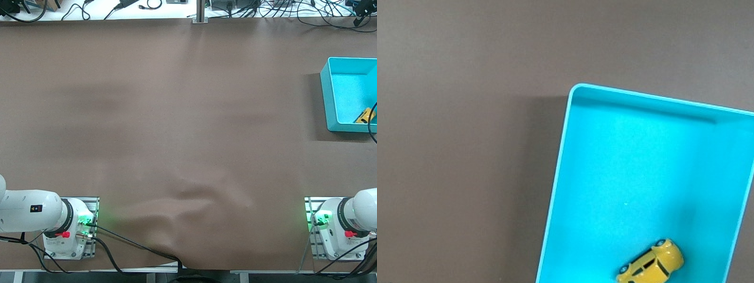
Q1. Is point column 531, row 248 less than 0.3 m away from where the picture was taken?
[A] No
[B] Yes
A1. [A] No

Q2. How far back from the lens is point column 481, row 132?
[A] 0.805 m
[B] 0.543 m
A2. [B] 0.543 m

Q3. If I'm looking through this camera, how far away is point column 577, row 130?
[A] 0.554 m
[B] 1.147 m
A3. [A] 0.554 m

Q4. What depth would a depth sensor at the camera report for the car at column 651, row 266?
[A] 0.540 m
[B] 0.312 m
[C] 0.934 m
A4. [A] 0.540 m

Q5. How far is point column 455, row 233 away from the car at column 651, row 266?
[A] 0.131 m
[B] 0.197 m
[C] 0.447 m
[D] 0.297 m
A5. [D] 0.297 m

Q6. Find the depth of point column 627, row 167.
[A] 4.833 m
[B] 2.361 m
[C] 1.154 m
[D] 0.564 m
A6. [D] 0.564 m

